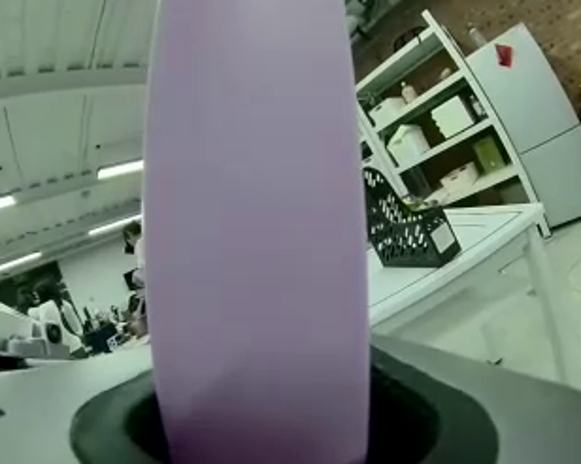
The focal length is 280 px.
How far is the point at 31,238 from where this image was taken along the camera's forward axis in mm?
4197

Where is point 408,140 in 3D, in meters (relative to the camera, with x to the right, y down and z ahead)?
(1.040, -0.779, 2.305)

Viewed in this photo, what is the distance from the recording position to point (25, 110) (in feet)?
5.98

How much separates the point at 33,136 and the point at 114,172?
106.1cm

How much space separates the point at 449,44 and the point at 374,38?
3.961 feet

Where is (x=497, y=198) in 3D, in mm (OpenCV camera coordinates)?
(2062, -275, 2489)

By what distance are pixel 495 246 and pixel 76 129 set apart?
3.59 metres

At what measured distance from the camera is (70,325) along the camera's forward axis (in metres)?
1.90

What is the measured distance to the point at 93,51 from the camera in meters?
1.72

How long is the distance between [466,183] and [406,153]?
585 millimetres

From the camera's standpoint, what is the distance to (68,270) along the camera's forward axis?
5.18 m

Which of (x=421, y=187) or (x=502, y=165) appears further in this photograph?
(x=421, y=187)

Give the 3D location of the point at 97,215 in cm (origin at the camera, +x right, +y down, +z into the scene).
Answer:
(-370.4, -22.0, 483.5)

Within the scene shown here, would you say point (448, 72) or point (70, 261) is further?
point (70, 261)

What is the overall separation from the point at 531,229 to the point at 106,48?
9.316 feet

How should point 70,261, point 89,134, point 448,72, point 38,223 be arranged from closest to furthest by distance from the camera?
point 448,72, point 89,134, point 38,223, point 70,261

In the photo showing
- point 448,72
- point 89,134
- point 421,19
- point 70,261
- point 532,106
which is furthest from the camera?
point 70,261

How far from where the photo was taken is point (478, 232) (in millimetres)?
722

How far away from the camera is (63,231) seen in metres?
4.54

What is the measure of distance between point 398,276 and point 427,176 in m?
2.58

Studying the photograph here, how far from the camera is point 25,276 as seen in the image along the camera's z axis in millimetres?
4645

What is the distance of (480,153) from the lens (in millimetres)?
2184
